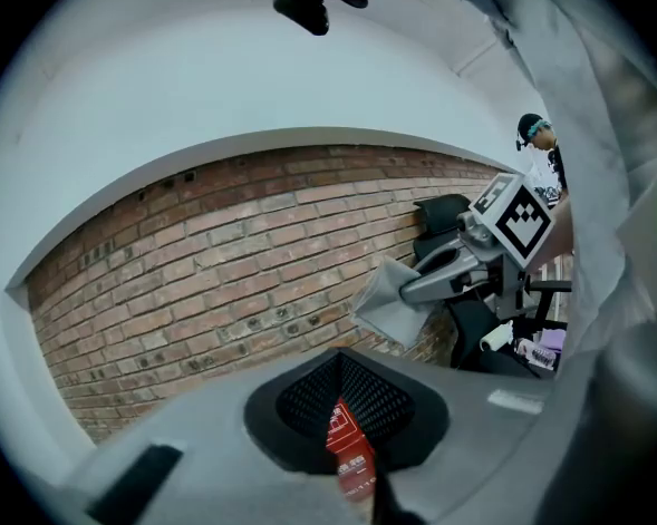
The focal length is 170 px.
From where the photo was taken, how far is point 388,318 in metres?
0.216

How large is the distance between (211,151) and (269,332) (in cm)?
57.3

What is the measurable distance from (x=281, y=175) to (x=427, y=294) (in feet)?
1.863

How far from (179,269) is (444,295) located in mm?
644

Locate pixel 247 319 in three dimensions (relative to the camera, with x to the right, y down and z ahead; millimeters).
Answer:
(-253, 175, 478)

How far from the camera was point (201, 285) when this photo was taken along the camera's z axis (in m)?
0.440

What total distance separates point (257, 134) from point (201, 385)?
79.4 cm

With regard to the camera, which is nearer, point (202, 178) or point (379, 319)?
point (379, 319)

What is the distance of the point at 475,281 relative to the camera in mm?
145

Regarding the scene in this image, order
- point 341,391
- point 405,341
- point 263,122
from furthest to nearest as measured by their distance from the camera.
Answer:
point 263,122
point 405,341
point 341,391

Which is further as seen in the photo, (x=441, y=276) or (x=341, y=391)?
(x=441, y=276)

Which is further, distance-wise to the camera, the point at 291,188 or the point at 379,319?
the point at 291,188

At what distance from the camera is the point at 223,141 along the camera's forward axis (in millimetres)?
361

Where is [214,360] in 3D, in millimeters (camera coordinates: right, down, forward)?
(-364, 309, 431)

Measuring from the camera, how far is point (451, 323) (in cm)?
76.3

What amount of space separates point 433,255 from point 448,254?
2.2 centimetres

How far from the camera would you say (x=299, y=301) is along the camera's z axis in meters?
0.533

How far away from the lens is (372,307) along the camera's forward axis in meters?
0.215

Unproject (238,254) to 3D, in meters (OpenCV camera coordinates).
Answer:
(-0.277, -0.025, 0.483)

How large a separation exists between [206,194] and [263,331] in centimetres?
47.8

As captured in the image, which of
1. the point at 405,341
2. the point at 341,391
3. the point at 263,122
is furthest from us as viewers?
the point at 263,122

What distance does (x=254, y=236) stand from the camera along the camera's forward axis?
0.503 meters

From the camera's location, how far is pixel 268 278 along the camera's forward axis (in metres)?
0.507
